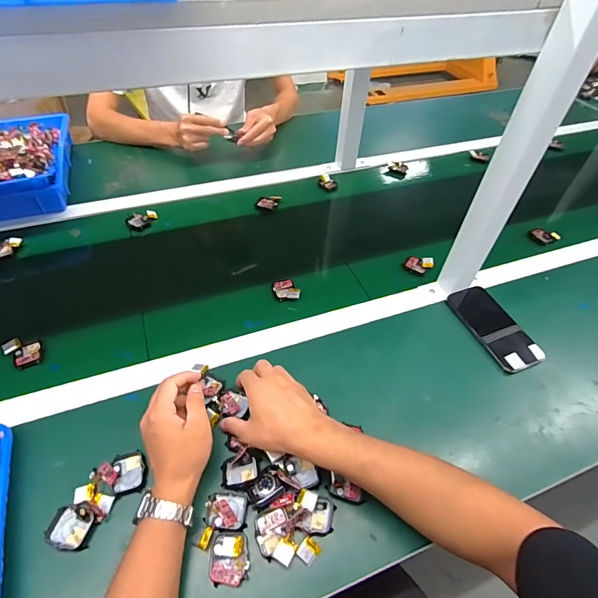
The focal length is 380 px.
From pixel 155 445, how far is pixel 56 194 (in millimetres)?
570

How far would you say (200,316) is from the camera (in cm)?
61.6

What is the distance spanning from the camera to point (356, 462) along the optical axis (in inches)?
15.17

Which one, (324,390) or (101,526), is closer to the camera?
(101,526)

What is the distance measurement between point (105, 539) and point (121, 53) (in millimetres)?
466

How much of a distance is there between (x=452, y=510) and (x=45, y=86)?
49.8 cm

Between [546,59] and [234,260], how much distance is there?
1029 mm

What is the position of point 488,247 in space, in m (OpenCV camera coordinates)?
(0.286, -0.077, 0.566)

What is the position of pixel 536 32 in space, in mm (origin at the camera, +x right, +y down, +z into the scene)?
(240, -270, 380)

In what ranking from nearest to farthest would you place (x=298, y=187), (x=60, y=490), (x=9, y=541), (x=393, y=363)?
(x=9, y=541)
(x=60, y=490)
(x=393, y=363)
(x=298, y=187)

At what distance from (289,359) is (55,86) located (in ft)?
1.344

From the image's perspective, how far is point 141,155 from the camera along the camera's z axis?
35.98 inches

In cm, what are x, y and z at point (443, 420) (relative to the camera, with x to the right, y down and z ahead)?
(19.4, 16.3, 50.3)

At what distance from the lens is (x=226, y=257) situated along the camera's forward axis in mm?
1284

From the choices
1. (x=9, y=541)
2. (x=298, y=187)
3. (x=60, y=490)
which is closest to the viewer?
(x=9, y=541)

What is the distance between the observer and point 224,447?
46.6cm

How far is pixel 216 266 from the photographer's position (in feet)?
4.254

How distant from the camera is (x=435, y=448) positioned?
1.570ft

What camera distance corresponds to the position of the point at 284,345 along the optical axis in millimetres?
581

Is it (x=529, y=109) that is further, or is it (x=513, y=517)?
(x=529, y=109)

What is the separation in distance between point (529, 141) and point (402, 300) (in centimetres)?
28.5

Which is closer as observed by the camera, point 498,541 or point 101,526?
point 498,541

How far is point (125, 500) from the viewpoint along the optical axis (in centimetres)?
42.8
